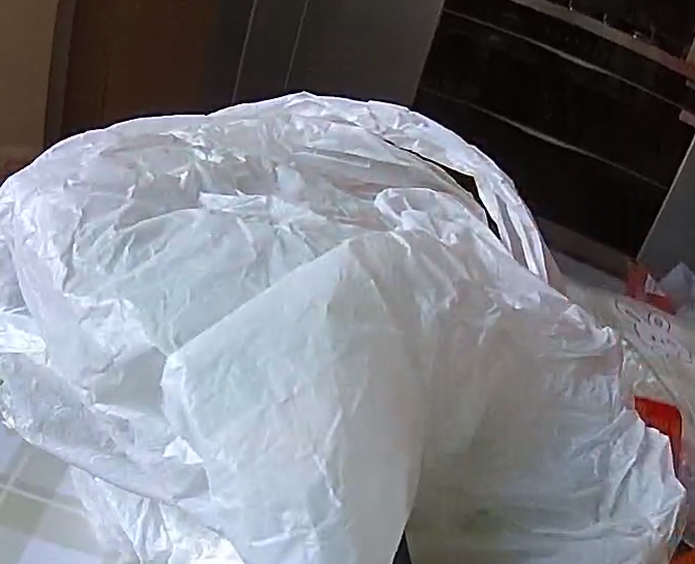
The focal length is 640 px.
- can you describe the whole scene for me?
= a large crumpled white plastic bag takes up most of the view, resting on a surface with a pale checked pattern. off to the right there's some clear plastic with a cartoon face drawing and a few red-orange bits. behind it all are dark, glossy panels that look like cabinets or drawers.
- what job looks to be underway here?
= probably handling a plastic bag, but it's not clear exactly what
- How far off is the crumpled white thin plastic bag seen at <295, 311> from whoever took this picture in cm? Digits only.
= 10.2
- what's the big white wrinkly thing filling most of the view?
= a thin plastic bag
